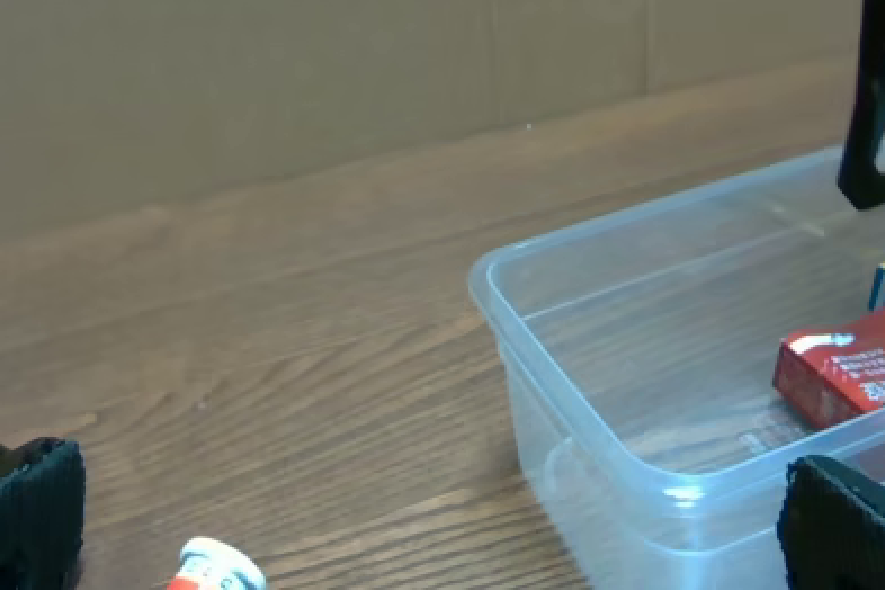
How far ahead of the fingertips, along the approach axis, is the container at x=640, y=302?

roughly 199 millimeters

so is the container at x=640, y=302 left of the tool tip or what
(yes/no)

no

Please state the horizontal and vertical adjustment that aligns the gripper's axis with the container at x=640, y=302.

90 millimeters right, 98 millimeters down

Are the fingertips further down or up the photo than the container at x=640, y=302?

down

